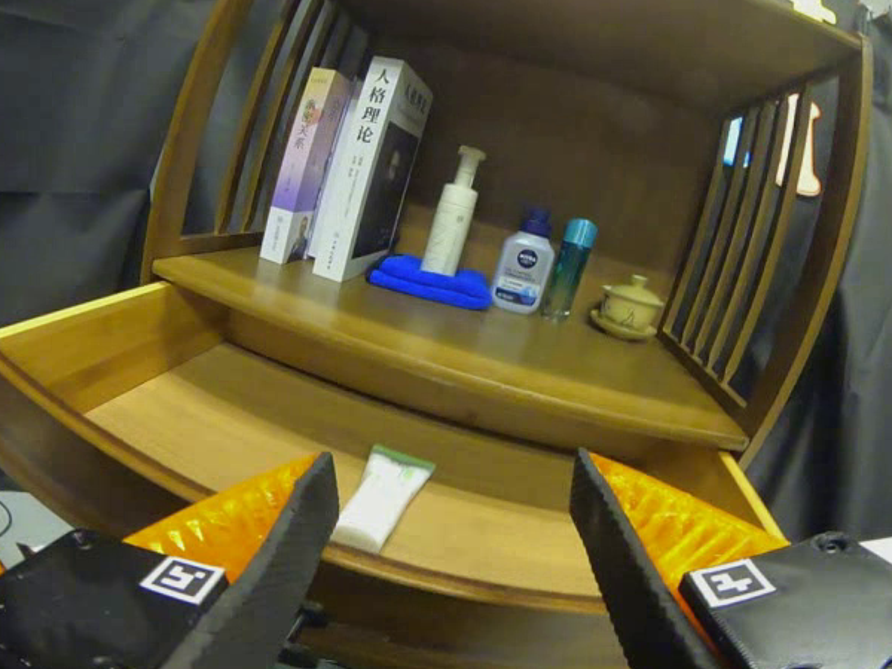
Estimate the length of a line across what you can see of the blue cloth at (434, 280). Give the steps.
Actual size ≈ 12.7 cm
Opposite edges: (375, 267), (488, 293)
Apparent size = √((488 - 375)² + (293 - 267)²) = 116 px
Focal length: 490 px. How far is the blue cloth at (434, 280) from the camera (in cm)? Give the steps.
Depth = focal length × actual size / apparent size = 490 × 12.7 / 116 = 53.6 cm
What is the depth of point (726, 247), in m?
0.506
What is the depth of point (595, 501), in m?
0.118
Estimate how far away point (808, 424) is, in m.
0.849
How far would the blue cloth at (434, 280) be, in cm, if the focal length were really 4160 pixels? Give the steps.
Depth = focal length × actual size / apparent size = 4160 × 12.7 / 116 = 455.4 cm
